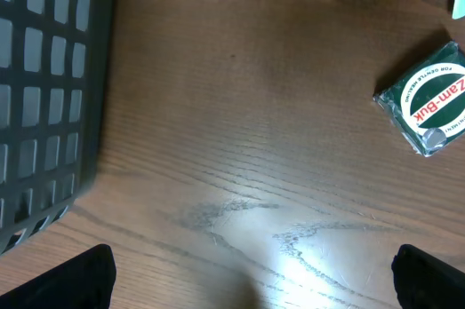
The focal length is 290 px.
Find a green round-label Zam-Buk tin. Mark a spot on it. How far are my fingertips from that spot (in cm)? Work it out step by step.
Where the fingertips would meet: at (248, 262), depth ~ 9.5 cm
Green round-label Zam-Buk tin: at (435, 98), depth ~ 21.5 cm
Ahead = object depth - fingertip depth = 21.5 - 9.5 = 12.0 cm
Right of the fingertips ~ 13.9 cm
Down from the fingertips ~ -8.1 cm
Distance = sqrt(ahead**2 + right**2 + down**2) = sqrt(12.0**2 + 13.9**2 + (-8.1)**2) = 20.1 cm
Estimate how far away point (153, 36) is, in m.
0.269
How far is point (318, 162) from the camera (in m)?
0.262
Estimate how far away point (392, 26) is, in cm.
23.3
